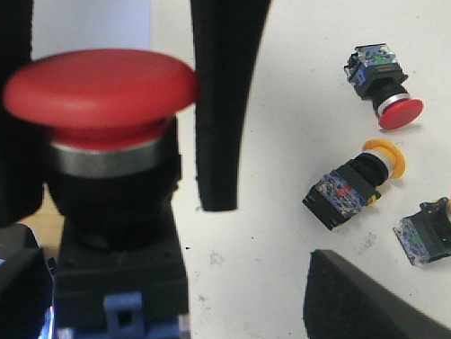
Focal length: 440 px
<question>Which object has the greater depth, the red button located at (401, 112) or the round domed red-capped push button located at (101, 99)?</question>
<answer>The red button.</answer>
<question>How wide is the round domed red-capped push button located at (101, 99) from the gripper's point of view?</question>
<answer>3.5 cm.</answer>
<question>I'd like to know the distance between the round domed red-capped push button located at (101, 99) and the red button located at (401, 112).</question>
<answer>39.0 cm.</answer>
